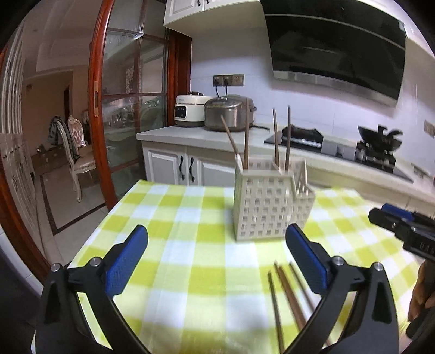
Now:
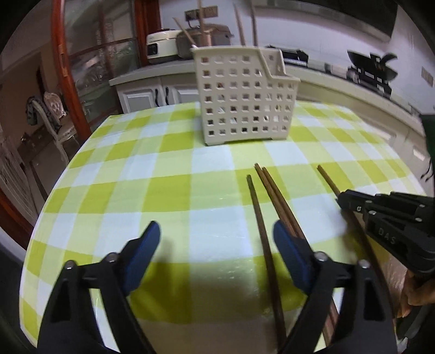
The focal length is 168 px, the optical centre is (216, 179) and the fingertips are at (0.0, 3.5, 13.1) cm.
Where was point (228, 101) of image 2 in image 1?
[260, 212]
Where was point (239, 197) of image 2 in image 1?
[262, 289]
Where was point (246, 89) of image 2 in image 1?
[276, 204]
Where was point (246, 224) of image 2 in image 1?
[265, 310]
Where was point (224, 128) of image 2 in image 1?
[253, 230]
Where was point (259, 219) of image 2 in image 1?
[275, 308]
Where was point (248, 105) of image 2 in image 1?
[275, 215]
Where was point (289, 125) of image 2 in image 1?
[303, 227]
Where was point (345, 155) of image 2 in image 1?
[345, 247]
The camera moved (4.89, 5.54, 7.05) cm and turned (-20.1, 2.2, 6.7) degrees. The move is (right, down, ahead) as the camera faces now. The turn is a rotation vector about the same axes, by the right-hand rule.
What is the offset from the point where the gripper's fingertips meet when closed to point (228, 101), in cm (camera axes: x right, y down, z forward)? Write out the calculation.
Match in image 1: (260, 212)
Lens distortion: too large to triangulate
Depth ≈ 20.9 cm
Right of the camera ≈ 1.5 cm
Down from the camera ≈ -10.4 cm
From the fingertips = (right, down, depth) - fingertips = (1.5, -10.4, 20.9) - (0.0, 3.5, 13.1) = (1.5, -13.9, 7.8) cm
Would closing now pinch that exact spot? no
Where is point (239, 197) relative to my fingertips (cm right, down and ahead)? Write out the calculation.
Match in image 1: (262, 289)
Lens distortion: too large to triangulate
Depth ≈ 18.6 cm
Right of the camera = (x - centre x) · depth / focal length = (239 - 216) · 18.6 / 168 = 2.5 cm
Down from the camera = (y - centre y) · depth / focal length = (197 - 179) · 18.6 / 168 = 2.0 cm
From the fingertips = (right, down, depth) - fingertips = (2.5, 2.0, 18.6) - (0.0, 3.5, 13.1) = (2.5, -1.5, 5.5) cm
Would closing now pinch that exact spot? no
